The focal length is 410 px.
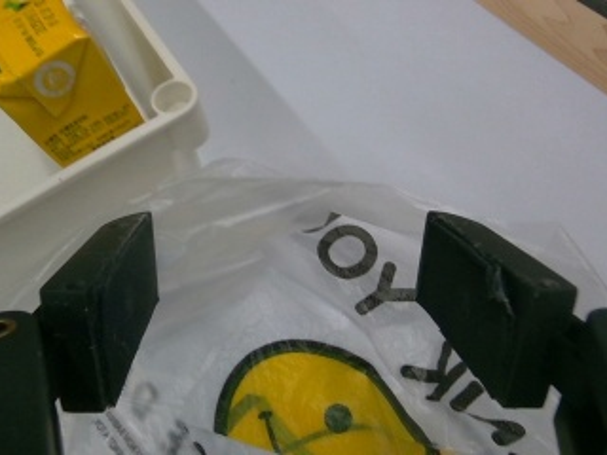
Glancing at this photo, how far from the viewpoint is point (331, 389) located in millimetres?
188

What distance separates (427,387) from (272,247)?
96mm

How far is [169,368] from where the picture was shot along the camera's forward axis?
192 mm

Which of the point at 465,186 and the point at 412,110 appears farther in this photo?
the point at 412,110

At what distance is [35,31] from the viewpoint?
0.444ft

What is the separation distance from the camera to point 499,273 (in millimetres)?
78

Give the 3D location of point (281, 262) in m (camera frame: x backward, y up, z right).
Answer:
(-0.209, -0.018, -0.012)

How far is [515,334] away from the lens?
0.074m

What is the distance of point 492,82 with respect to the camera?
0.834 feet

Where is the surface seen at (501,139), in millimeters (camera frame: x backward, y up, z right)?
(-238, 49, 109)

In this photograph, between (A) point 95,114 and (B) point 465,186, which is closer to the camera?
(A) point 95,114

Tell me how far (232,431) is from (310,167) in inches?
5.55

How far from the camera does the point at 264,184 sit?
14.3 cm

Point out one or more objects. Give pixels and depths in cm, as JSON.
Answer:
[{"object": "bag", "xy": [310, 313], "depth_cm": 20.1}, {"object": "carton", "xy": [38, 76], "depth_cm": 13.5}]

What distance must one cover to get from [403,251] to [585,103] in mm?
142

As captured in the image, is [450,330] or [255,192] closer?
[450,330]

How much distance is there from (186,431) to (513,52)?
28.0 centimetres

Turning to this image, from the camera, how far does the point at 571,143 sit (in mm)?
235
